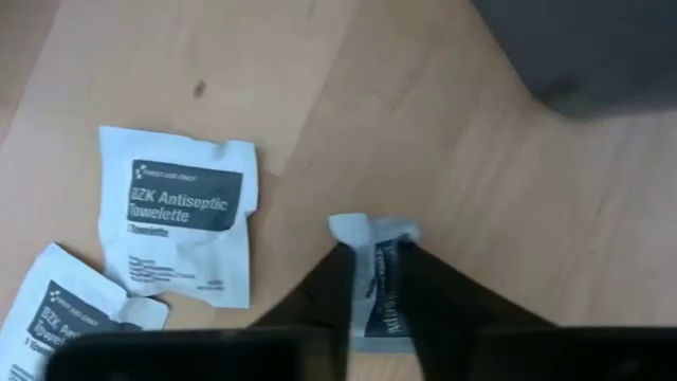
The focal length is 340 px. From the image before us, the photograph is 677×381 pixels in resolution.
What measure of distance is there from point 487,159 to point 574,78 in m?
0.032

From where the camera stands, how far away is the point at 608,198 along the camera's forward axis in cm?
9.7

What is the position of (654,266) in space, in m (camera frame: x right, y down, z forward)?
(0.090, 0.021, 0.097)

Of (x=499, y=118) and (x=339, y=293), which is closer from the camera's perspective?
(x=339, y=293)

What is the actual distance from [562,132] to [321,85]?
0.070 metres

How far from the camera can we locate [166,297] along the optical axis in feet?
0.347

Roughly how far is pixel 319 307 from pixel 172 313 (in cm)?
6.5

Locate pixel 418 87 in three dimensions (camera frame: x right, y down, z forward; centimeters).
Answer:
(2.2, -3.0, 9.7)

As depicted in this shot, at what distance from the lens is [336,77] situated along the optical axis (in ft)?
0.322

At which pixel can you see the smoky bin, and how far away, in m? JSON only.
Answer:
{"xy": [592, 53], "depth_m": 0.094}

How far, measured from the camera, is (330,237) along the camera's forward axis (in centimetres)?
10.2

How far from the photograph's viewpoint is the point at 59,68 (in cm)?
10.2

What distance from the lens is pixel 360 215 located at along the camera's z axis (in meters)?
0.100

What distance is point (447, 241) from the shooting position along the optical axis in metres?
0.100

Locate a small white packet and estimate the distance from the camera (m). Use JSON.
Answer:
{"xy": [372, 277], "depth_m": 0.097}

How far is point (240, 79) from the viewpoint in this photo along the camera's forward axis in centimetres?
10.0

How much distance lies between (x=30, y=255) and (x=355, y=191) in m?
0.105

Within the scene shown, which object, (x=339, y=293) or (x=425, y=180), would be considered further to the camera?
(x=425, y=180)
